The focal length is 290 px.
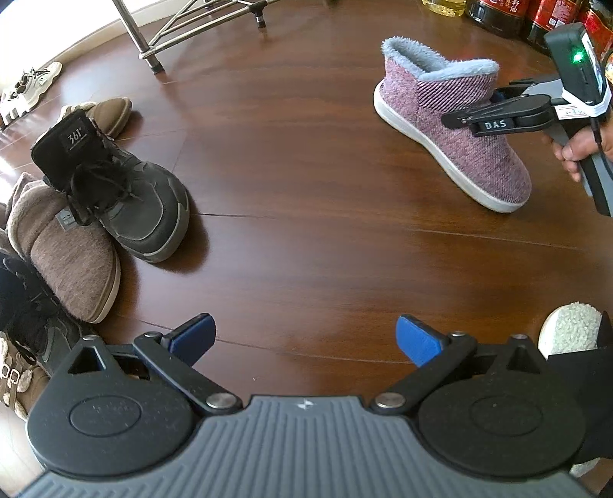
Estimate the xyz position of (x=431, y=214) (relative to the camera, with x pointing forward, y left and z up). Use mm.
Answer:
(298, -138, 47)

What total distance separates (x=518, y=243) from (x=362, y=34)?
457mm

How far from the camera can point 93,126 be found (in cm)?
24.0

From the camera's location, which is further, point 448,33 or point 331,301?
point 448,33

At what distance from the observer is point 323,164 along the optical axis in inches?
13.02

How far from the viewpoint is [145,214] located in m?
0.27

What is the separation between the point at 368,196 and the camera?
312 mm

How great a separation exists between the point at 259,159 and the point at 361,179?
5.06 inches

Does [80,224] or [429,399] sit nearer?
[429,399]

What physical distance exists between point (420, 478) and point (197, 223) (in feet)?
1.09

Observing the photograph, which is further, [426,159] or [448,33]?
[448,33]

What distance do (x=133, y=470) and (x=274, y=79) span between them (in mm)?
480

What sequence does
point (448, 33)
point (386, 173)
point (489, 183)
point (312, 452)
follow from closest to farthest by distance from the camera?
1. point (312, 452)
2. point (489, 183)
3. point (386, 173)
4. point (448, 33)

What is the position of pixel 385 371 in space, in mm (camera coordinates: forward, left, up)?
(255, -75, -110)

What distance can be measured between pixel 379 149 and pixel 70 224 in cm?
40.7

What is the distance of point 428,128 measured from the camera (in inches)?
10.48

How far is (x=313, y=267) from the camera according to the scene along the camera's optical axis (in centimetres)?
29.4

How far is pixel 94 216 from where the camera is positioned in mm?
268

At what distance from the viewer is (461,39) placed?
16.34 inches

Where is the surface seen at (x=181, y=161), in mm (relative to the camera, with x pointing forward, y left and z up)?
(360, 176, 132)

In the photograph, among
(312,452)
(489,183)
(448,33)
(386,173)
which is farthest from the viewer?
(448,33)

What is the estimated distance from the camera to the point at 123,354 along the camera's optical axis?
0.08 m

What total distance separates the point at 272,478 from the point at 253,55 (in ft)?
1.86
